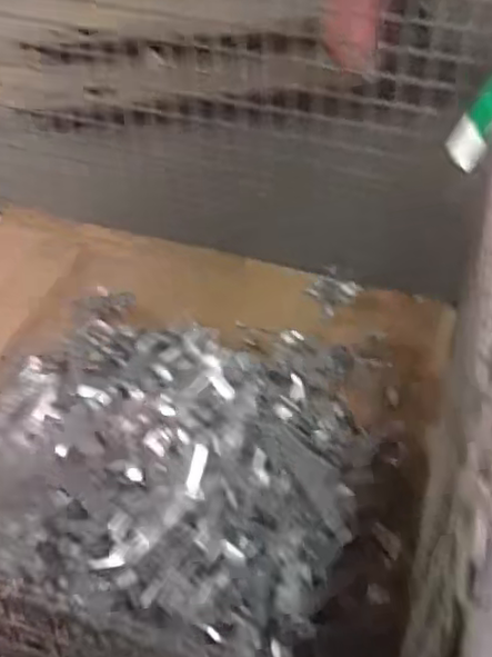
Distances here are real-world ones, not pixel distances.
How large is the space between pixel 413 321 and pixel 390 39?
1.828 ft

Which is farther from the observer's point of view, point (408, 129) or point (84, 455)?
point (408, 129)

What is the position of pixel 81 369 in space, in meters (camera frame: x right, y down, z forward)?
(-0.303, 0.077, 1.344)

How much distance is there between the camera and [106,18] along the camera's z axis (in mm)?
1418

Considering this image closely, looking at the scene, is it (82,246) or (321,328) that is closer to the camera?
(321,328)

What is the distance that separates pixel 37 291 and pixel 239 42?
2.187 feet

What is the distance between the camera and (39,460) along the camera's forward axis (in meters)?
1.136

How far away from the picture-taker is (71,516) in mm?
1037

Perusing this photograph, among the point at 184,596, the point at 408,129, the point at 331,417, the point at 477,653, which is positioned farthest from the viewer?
the point at 408,129

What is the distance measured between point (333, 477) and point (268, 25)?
0.854 metres

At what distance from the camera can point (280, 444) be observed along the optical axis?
1009mm

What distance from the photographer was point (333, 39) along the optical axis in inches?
51.53

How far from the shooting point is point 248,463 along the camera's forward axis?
0.968 meters

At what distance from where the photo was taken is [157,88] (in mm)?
1547

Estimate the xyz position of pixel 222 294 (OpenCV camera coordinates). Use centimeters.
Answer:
(-4.8, -7.3, 154.5)

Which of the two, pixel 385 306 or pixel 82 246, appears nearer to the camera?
pixel 385 306

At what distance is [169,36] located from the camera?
4.752 feet

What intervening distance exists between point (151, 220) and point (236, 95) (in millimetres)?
384

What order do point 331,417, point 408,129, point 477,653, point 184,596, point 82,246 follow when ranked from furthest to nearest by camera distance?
point 82,246, point 408,129, point 331,417, point 184,596, point 477,653

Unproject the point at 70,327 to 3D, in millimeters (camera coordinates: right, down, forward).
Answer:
(-362, -1, 1508)

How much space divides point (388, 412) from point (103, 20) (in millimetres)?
930

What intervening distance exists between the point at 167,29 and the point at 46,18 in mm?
233

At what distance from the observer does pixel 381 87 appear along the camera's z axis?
4.287ft
